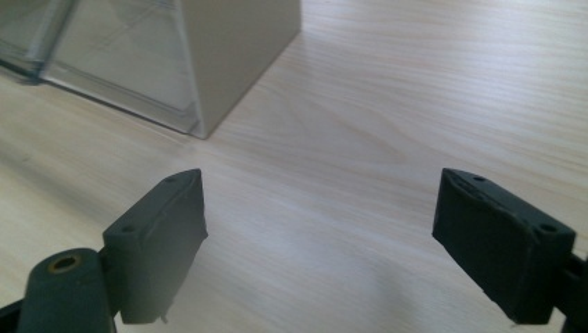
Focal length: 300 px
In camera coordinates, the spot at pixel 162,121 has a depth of 195 millimetres.
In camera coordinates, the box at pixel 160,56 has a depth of 234 millimetres.
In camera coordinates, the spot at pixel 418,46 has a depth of 221 millimetres.
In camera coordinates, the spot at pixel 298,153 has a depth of 174 millimetres.
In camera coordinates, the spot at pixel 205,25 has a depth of 153 millimetres.
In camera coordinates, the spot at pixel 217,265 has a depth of 140 millimetres.
